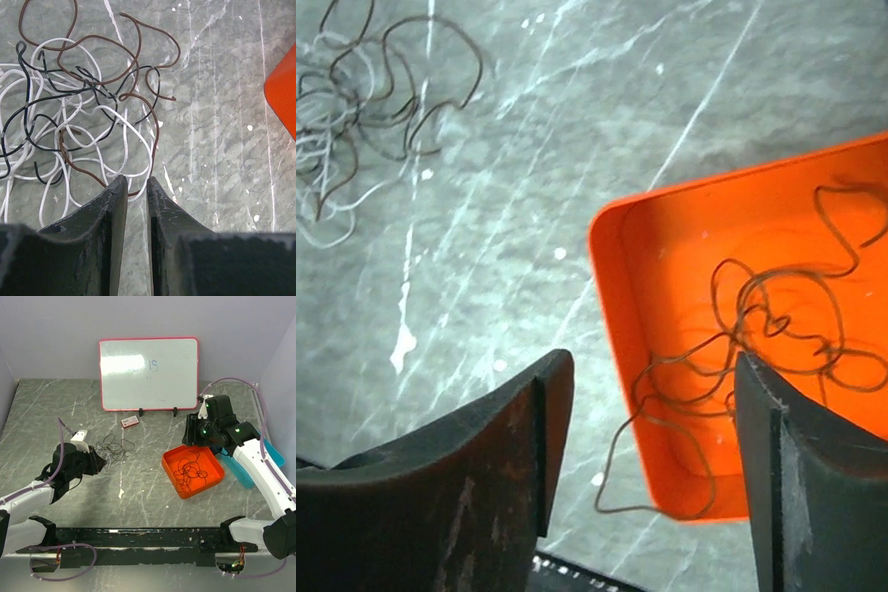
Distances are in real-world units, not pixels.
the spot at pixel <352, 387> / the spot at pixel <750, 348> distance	315 millimetres
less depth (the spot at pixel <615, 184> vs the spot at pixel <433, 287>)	The spot at pixel <615, 184>
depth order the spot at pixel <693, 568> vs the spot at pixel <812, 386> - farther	The spot at pixel <693, 568>
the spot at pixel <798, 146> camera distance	291 millimetres
